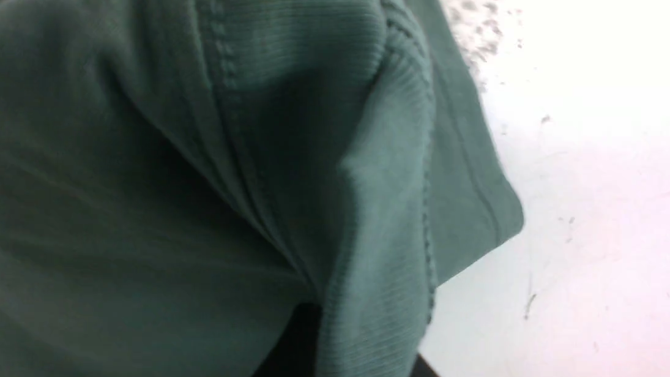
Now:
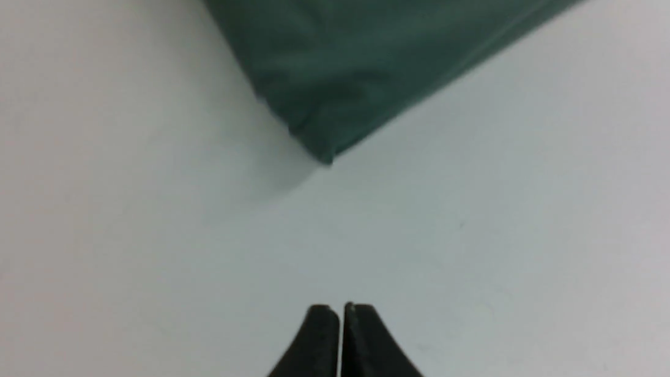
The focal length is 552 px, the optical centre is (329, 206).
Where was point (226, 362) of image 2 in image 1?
out of view
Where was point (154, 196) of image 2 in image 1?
out of view
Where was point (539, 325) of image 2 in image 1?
out of view
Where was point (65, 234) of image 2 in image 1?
out of view
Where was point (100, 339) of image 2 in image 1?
out of view
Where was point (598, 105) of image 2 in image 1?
out of view
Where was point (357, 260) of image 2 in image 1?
out of view
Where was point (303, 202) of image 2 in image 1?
out of view
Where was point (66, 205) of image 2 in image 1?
out of view
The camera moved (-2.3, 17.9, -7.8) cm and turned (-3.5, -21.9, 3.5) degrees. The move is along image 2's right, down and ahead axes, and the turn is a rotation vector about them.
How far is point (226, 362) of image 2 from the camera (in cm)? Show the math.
Match in image 1: out of view, so can't triangulate
Depth ≈ 35.1 cm
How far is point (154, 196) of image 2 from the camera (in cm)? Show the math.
Match in image 1: out of view, so can't triangulate
Depth ≈ 35.3 cm
